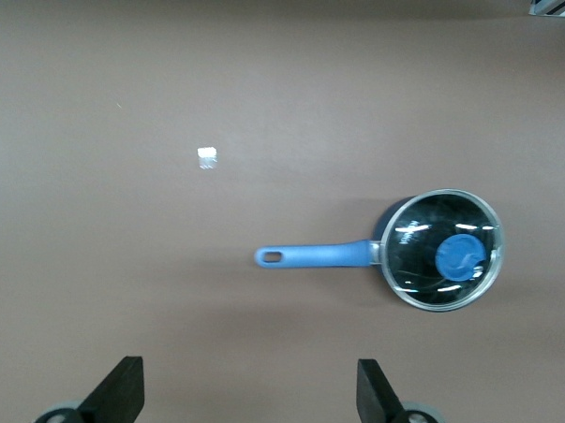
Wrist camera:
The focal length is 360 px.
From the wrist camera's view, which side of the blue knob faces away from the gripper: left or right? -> right
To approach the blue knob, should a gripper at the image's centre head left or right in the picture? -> right
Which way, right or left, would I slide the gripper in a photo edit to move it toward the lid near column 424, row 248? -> right
